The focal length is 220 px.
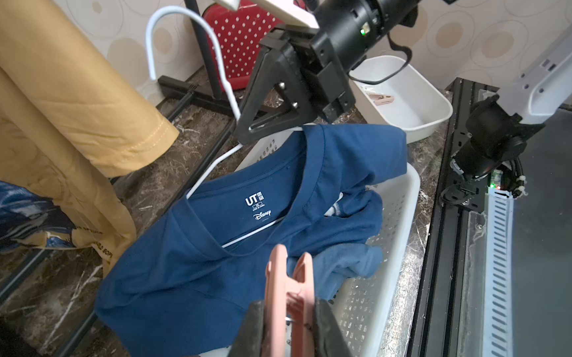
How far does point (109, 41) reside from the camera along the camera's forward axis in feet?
1.672

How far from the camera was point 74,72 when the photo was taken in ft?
0.459

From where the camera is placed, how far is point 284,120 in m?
0.218

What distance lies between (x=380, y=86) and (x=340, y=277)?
54.1 centimetres

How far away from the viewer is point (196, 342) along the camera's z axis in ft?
0.777

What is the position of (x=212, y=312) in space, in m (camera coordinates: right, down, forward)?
(-0.083, 0.143, 0.249)

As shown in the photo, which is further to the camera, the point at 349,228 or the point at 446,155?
the point at 446,155

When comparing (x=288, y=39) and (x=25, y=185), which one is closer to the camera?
(x=288, y=39)

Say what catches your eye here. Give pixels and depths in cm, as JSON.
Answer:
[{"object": "navy t-shirt", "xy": [193, 271], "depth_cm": 25.6}, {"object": "pink clothespin", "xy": [287, 279], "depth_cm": 9.7}, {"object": "basket", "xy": [391, 248], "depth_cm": 29.4}]

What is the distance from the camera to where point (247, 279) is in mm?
266

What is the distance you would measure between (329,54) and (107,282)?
0.310 meters

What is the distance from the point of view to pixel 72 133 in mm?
165

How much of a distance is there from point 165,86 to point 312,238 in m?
0.585

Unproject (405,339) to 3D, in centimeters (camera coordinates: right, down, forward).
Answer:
(17.7, 22.5, 32.1)

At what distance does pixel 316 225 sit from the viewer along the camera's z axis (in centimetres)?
29.9

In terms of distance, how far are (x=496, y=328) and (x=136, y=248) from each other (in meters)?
0.507

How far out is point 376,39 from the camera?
197mm

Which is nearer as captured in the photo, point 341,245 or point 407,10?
point 407,10
